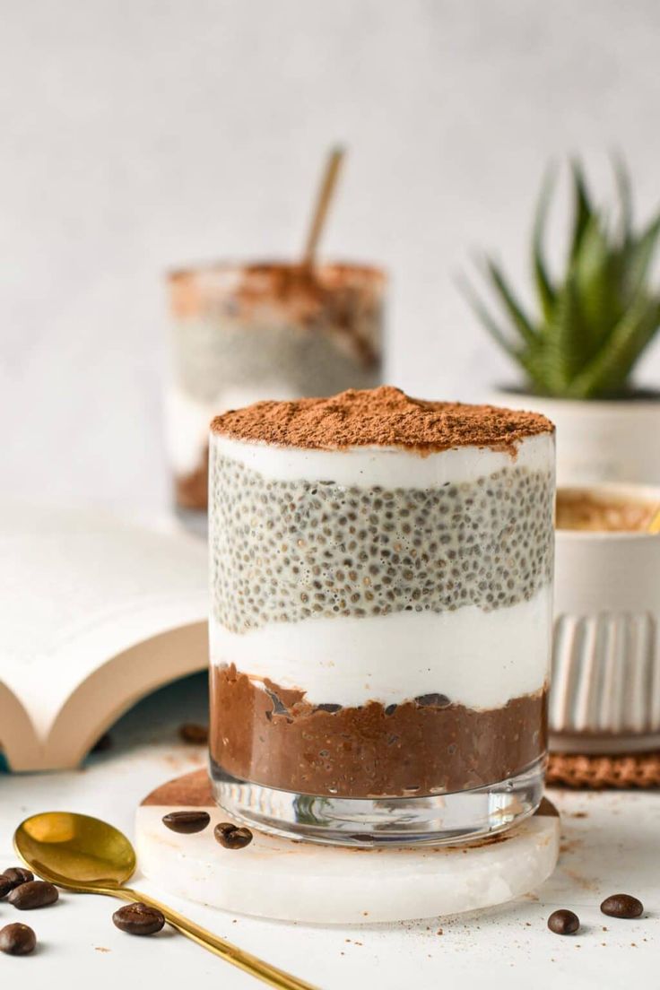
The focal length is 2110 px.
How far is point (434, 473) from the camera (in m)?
0.49
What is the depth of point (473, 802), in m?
0.51
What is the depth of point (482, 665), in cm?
50.0
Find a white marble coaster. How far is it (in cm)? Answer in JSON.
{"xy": [337, 868], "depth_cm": 49.7}
